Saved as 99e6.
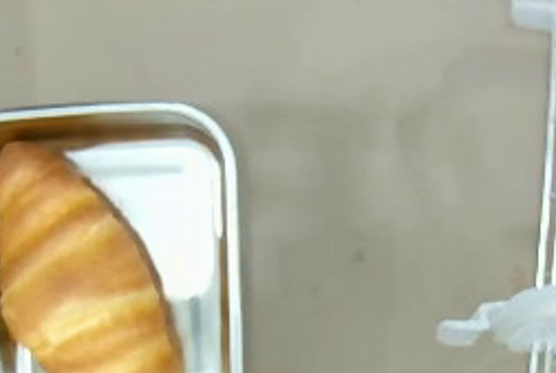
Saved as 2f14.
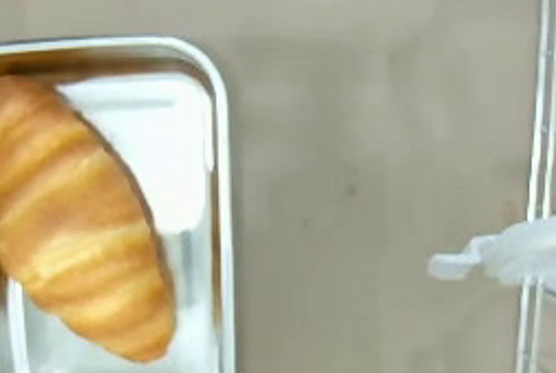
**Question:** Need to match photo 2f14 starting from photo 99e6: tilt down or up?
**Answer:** down

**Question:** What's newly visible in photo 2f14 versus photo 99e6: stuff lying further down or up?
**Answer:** down

